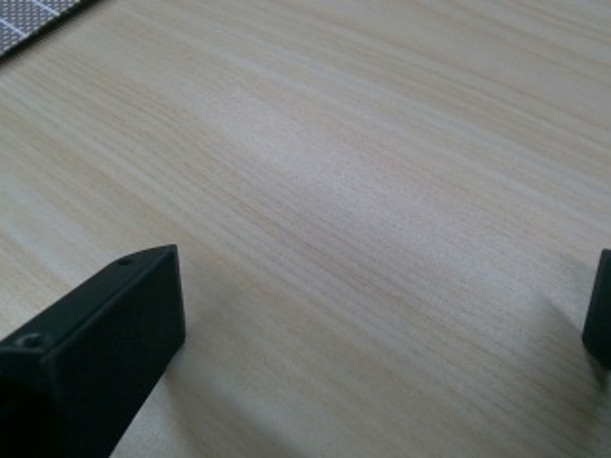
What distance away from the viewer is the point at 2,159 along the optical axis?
0.13 meters

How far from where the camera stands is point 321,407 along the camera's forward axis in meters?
0.09

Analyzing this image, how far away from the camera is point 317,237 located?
0.357 feet

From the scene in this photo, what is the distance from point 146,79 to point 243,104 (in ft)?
0.12

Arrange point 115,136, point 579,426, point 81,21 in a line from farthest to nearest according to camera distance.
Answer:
point 81,21 → point 115,136 → point 579,426

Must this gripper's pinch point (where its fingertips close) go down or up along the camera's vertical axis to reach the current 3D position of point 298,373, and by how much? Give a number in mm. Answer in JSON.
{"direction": "down", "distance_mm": 24}

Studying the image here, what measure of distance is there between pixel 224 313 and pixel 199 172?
0.140 feet

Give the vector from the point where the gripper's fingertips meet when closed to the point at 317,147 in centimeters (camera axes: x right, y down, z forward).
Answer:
(-1.5, -3.2, 1.1)

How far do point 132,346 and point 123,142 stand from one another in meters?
0.08

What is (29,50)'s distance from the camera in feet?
0.49

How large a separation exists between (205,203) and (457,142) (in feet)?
0.24

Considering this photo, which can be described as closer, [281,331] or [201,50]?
[281,331]

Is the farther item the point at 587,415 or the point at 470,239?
the point at 470,239

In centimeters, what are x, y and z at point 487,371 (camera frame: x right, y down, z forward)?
(4.1, 3.2, 9.0)

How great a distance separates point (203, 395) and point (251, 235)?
0.04 meters

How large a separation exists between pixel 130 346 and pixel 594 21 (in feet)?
0.58

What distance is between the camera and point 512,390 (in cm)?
8.8

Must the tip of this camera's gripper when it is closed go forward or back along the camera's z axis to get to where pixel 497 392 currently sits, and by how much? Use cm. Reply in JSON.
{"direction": "back", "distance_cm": 2.3}

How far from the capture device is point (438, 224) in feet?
0.35

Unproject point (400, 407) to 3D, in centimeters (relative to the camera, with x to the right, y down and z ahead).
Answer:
(2.1, 3.9, 8.9)

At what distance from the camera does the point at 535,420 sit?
85 mm

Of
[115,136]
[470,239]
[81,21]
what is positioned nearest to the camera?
[470,239]

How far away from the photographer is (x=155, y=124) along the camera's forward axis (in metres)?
0.13

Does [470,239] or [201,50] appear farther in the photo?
[201,50]

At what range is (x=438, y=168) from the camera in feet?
0.38

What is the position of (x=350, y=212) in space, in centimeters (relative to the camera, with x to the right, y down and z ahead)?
(1.2, -0.4, 11.1)

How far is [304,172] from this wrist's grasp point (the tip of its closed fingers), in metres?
0.03
